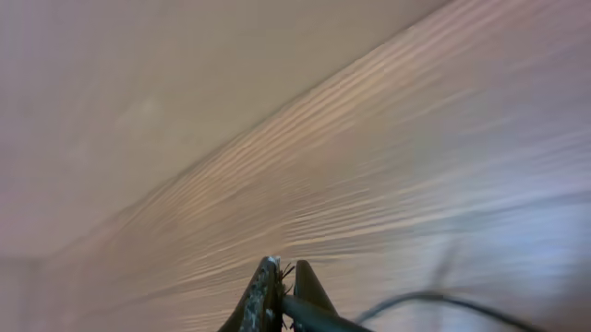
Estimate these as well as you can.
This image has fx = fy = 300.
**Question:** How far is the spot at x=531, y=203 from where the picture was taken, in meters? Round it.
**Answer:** 0.17 m.

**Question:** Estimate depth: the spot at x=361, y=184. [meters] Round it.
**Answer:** 0.25 m.

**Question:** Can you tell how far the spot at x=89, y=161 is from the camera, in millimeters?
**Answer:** 396 mm.

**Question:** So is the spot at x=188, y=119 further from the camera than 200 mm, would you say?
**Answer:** Yes.

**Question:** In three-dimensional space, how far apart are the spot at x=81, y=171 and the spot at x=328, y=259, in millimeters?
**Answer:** 370 mm.

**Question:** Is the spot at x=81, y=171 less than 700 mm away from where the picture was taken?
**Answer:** Yes.

